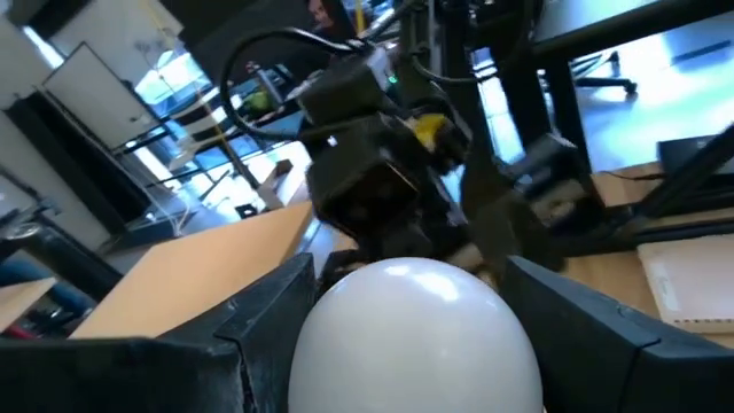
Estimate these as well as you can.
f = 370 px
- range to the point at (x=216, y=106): 86.0in
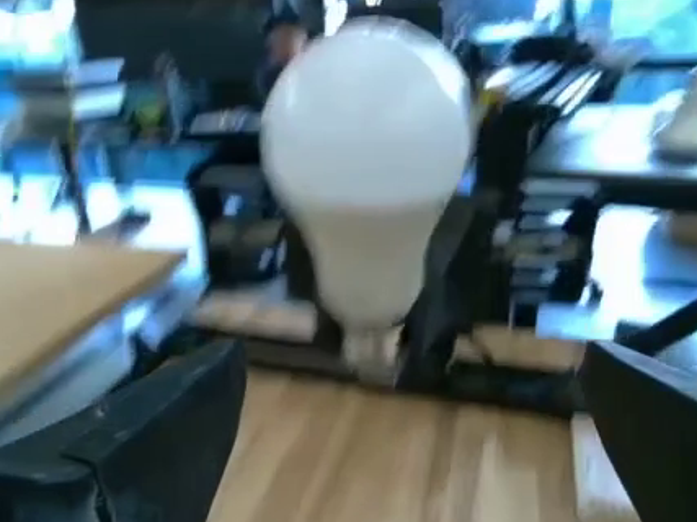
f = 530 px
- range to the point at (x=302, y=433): 23.7in
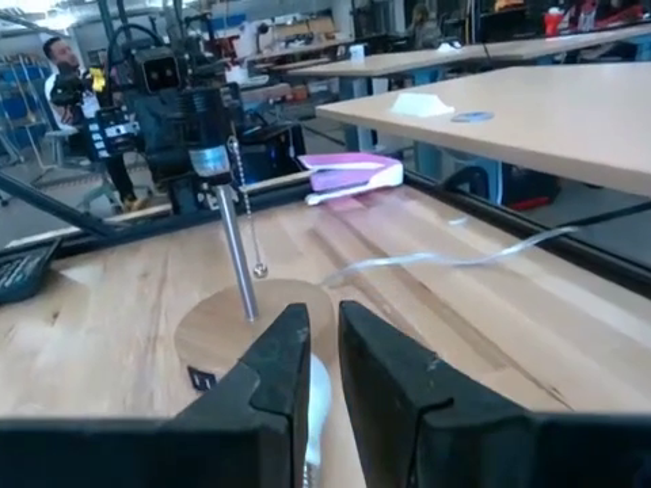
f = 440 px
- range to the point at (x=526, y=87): 41.6in
